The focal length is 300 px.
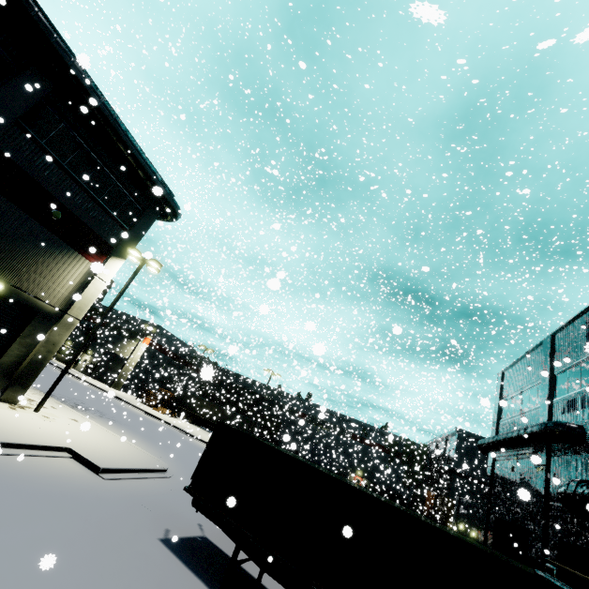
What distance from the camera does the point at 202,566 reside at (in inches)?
338

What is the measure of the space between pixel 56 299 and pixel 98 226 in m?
4.51

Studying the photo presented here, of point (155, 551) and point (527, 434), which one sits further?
point (527, 434)

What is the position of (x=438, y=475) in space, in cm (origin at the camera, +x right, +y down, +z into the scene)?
(2764, 3475, 5733)

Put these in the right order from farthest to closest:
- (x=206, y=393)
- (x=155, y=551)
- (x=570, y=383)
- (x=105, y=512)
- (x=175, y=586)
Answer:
(x=206, y=393)
(x=570, y=383)
(x=105, y=512)
(x=155, y=551)
(x=175, y=586)

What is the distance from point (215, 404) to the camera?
154ft

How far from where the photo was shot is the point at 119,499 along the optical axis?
10.5 metres

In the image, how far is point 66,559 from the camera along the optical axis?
6570 mm

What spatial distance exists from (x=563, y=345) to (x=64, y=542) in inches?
907

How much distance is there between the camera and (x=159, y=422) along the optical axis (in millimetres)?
32893

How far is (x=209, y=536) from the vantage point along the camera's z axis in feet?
35.3

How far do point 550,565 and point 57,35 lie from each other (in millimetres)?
21484

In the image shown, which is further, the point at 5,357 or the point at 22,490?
the point at 5,357

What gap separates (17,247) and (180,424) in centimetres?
2914

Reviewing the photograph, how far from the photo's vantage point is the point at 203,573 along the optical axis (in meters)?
8.30

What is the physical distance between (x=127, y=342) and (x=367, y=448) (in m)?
44.6

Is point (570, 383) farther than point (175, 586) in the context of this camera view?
Yes

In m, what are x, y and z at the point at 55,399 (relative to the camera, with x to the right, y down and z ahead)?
(-17.38, 7.62, 21.87)

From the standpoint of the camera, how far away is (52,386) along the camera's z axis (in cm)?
1586

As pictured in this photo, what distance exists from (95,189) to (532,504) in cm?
2905

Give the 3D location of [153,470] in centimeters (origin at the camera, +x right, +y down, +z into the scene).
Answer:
(-692, 861, 1466)

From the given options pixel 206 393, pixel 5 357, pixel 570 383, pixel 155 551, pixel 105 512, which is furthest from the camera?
pixel 206 393

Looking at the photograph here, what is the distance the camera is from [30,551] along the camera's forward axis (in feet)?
20.8
